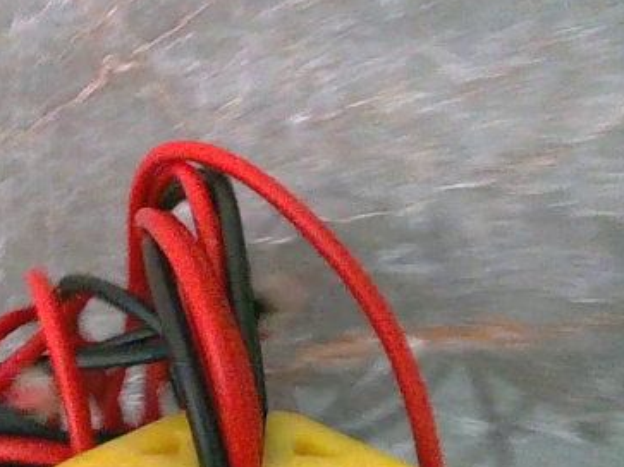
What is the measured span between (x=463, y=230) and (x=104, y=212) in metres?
0.102

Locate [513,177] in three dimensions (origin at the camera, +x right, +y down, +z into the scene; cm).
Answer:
(4.2, -1.2, 14.7)

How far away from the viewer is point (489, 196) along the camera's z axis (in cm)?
14.9

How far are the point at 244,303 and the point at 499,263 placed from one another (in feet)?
0.254

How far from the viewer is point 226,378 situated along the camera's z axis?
0.074 metres

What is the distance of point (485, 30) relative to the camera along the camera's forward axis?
0.495 ft

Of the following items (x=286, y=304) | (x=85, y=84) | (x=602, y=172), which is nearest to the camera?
(x=602, y=172)

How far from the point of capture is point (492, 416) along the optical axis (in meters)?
0.146

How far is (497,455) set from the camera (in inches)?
5.73

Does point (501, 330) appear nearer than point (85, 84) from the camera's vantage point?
Yes

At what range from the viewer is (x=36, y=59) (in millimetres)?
207

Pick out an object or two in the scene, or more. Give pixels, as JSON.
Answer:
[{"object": "cables", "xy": [200, 289]}]

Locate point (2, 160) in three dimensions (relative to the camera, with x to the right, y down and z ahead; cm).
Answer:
(-10.1, -2.4, 21.0)

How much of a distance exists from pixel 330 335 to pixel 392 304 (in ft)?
0.055

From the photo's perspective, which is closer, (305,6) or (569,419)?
(569,419)

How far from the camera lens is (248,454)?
7.4 centimetres

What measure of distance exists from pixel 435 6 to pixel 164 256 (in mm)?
102

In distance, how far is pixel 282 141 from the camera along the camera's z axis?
0.556 ft
